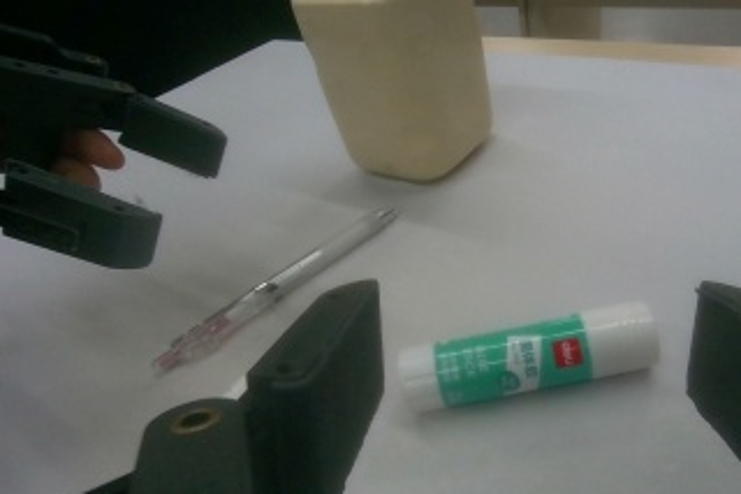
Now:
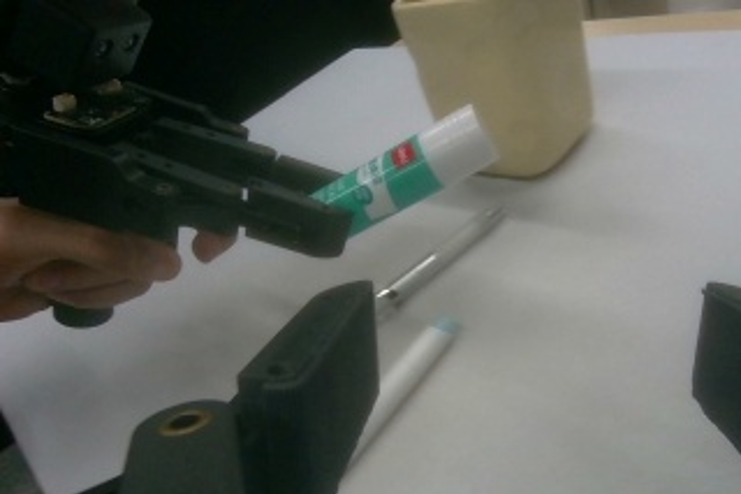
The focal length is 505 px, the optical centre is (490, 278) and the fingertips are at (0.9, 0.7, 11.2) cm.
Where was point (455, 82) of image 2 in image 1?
[353, 83]
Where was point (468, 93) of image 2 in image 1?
[367, 95]
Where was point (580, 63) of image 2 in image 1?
[479, 77]
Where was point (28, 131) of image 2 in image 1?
out of view
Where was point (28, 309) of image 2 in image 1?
out of view
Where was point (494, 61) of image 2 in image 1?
[392, 66]
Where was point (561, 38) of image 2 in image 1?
[460, 50]
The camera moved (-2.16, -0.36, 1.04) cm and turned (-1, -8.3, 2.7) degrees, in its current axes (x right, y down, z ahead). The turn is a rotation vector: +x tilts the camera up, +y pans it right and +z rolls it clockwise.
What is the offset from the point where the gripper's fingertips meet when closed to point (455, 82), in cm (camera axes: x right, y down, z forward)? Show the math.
Match in image 1: (353, 83)
Lens distortion: small
Without the rotation = (353, 83) rotated by (1, 8.3, -2.7) degrees = (419, 84)
Disparity in x = 419 - 455 = -36 px
Pixels from centre = 419 - 490 = -71 px
Depth = (focal length * move right - pixels from centre * move ahead) / disparity = (505 * (-2.16) - (-71) * 1.04) / (-36) = (-1090.8 - (-73.84)) / (-36) = -1016.96 / (-36) = 28.2 cm
Right of the camera = (x - centre x) * depth / focal length = (455 - 490) * 28.2 / 505 = -2.0 cm
Down from the camera = (y - centre y) * depth / focal length = (82 - 278) * 28.2 / 505 = -10.9 cm
From the fingertips = (right, down, depth) - fingertips = (-2.0, -10.9, 28.2) - (0.9, 0.7, 11.2) = (-2.9, -11.6, 17.0) cm
Between the fingers? no
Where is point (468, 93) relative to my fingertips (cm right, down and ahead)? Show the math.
Match in image 1: (367, 95)
Lens distortion: small
Without the rotation = (367, 95) rotated by (1, 8.3, -2.7) degrees = (433, 94)
Disparity in x = 433 - 468 = -35 px
Pixels from centre = 433 - 490 = -57 px
Depth = (focal length * move right - pixels from centre * move ahead) / disparity = (505 * (-2.16) - (-57) * 1.04) / (-35) = (-1090.8 - (-59.28)) / (-35) = -1031.52 / (-35) = 29.5 cm
Right of the camera = (x - centre x) * depth / focal length = (468 - 490) * 29.5 / 505 = -1.3 cm
Down from the camera = (y - centre y) * depth / focal length = (93 - 278) * 29.5 / 505 = -10.8 cm
From the fingertips = (right, down, depth) - fingertips = (-1.3, -10.8, 29.5) - (0.9, 0.7, 11.2) = (-2.2, -11.5, 18.3) cm
Between the fingers? no
